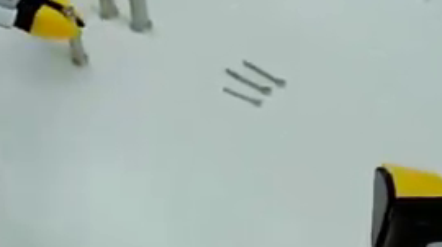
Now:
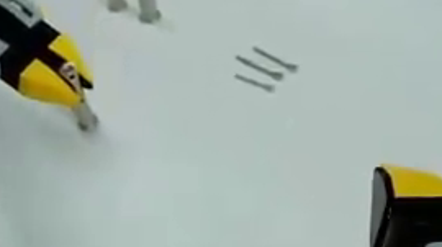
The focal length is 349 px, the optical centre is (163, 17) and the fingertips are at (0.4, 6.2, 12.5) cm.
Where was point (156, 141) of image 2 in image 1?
[145, 149]
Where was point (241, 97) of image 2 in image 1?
[230, 110]
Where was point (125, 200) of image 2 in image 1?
[115, 205]
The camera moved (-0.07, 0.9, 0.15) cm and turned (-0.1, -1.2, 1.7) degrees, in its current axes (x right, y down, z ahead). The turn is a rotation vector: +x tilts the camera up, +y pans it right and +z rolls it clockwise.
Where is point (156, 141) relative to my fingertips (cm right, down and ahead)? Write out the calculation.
In image 1: (145, 149)
Lens distortion: too large to triangulate
Estimated depth ≈ 26.7 cm
Right of the camera ≈ -0.6 cm
Down from the camera ≈ 10.0 cm
Offset = (right, down, depth) - fingertips = (-0.6, 10.0, 26.7) - (0.4, 6.2, 12.5) = (-1.0, 3.8, 14.2) cm
Between the fingers? no
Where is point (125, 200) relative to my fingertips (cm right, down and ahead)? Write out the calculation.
In image 1: (115, 205)
Lens distortion: too large to triangulate
Estimated depth ≈ 22.4 cm
Right of the camera ≈ -2.8 cm
Down from the camera ≈ 13.1 cm
Offset = (right, down, depth) - fingertips = (-2.8, 13.1, 22.4) - (0.4, 6.2, 12.5) = (-3.2, 6.9, 9.9) cm
Between the fingers? no
